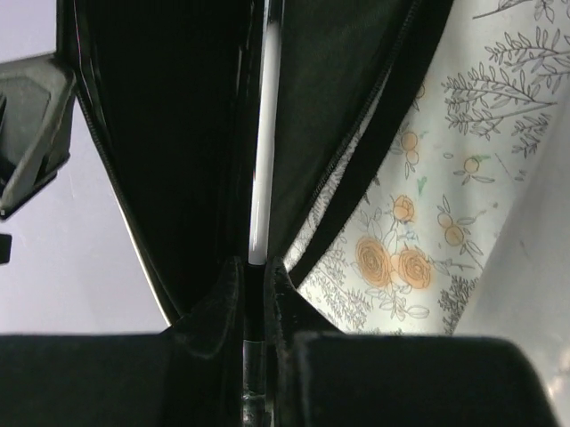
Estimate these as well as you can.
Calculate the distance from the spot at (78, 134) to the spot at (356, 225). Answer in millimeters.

Close to 614 millimeters.

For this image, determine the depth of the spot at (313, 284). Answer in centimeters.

Roughly 38.3 centimeters from the viewpoint.

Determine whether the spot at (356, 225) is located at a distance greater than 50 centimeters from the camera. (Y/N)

N

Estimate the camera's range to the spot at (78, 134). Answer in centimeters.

I'd estimate 69.6 centimeters.

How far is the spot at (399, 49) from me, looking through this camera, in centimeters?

Roughly 22.2 centimeters from the viewpoint.

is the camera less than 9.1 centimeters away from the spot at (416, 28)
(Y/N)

N

